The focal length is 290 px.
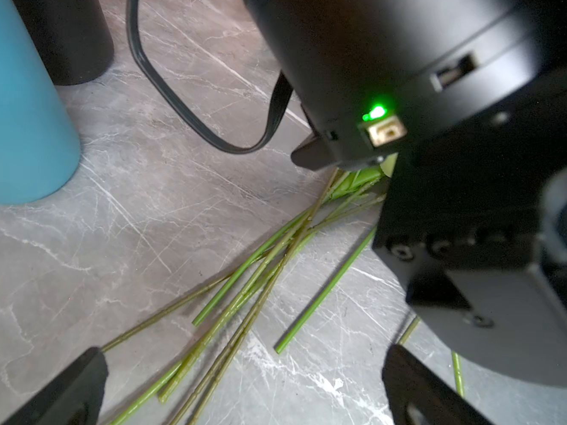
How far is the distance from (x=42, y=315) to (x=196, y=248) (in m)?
0.124

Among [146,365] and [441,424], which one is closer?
[441,424]

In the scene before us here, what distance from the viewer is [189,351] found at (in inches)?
8.51

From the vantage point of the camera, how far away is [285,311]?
24.8cm

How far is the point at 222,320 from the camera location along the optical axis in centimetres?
22.2

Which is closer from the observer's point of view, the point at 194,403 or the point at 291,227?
the point at 194,403

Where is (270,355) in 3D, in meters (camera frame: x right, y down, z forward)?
(-0.012, 0.105, 0.231)

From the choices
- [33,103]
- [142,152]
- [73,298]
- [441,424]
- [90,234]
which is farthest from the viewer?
[142,152]

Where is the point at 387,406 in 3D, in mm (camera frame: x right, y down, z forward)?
(77, 139, 240)

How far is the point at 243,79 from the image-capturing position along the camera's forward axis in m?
0.349

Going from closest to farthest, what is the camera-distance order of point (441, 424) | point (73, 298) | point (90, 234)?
1. point (441, 424)
2. point (73, 298)
3. point (90, 234)

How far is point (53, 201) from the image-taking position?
0.766ft

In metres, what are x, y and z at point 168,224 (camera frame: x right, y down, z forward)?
(-0.106, 0.010, 0.252)

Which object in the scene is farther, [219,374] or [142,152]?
[142,152]

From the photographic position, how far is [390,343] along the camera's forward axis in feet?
0.857

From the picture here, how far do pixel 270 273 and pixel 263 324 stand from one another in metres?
0.039

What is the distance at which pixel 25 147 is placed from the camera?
190mm

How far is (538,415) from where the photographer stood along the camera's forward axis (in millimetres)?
269

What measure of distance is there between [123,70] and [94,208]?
171 millimetres

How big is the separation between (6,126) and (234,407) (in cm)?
24.4

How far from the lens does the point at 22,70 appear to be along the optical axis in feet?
0.549

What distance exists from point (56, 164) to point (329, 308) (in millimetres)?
262

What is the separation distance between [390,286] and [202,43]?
1.143 ft
